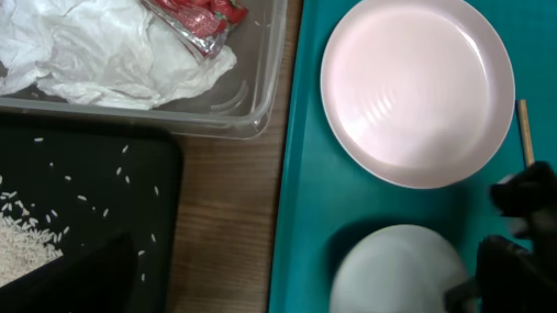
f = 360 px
need to line the fingers up with the white tissue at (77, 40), which way, left or right?
=> Left.
To get my fingers lined up with the red wrapper, which way and how far do I move sideways?
=> Left: 9.3 centimeters.
For the tool to point directly at the red wrapper, does it move up or down in the camera picture?
=> Up.
gap between jaw tips and the teal tray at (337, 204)?
=> 23.4 centimeters.
Compute the up-down displacement of the white tissue from the gripper's pointing axis in the tool frame.
=> Up: 0.8 centimeters.
Compute the distance along the gripper's forward axis from the finger tips to the red wrapper.
=> 22.8 centimeters.
